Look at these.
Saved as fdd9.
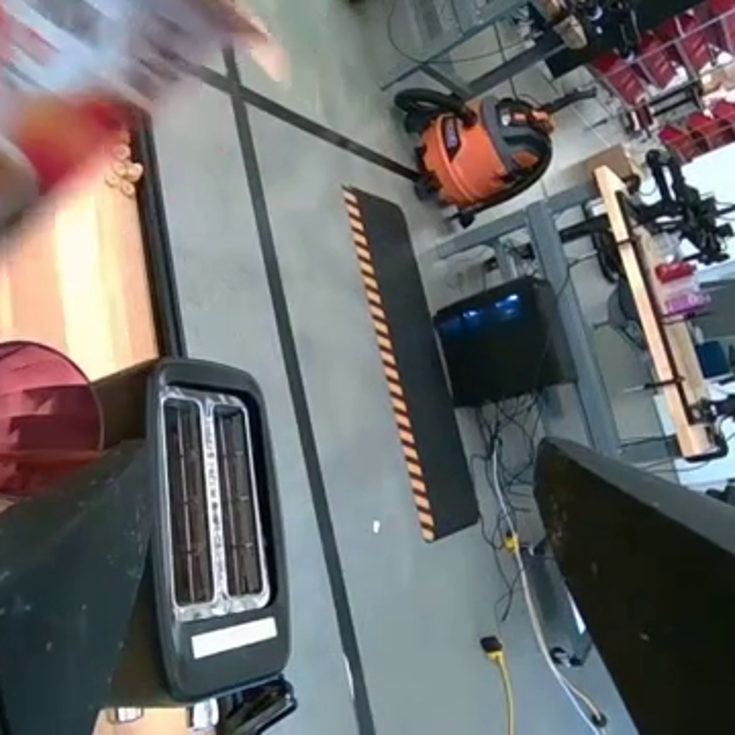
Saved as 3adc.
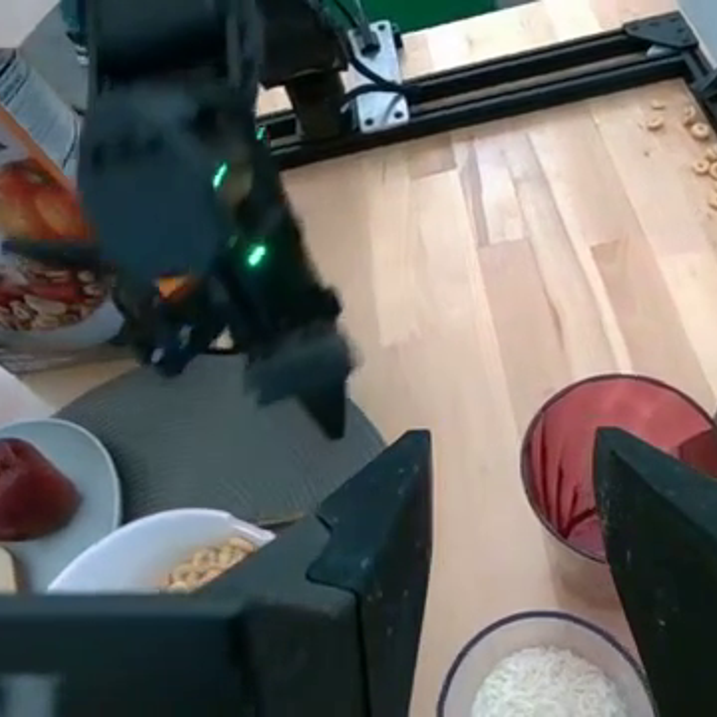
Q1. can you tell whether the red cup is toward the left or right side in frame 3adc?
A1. Right.

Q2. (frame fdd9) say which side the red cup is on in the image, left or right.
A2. Left.

